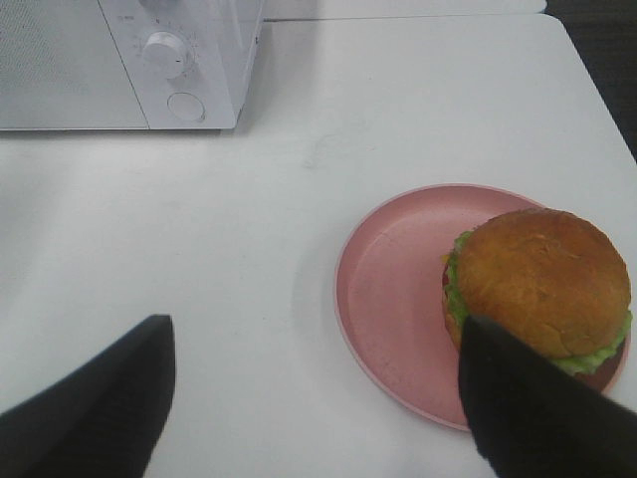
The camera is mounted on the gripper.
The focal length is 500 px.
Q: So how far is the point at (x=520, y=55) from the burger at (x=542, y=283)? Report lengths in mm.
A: About 422 millimeters apart.
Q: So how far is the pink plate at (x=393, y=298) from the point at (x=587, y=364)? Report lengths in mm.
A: About 141 millimeters apart.
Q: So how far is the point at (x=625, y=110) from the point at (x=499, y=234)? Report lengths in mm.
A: About 1637 millimeters apart.
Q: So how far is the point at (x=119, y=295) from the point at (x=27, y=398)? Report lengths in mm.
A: About 97 millimeters apart.
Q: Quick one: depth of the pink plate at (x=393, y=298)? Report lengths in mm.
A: Roughly 396 millimeters from the viewpoint.
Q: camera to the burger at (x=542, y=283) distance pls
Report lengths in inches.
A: Its depth is about 11.6 inches.
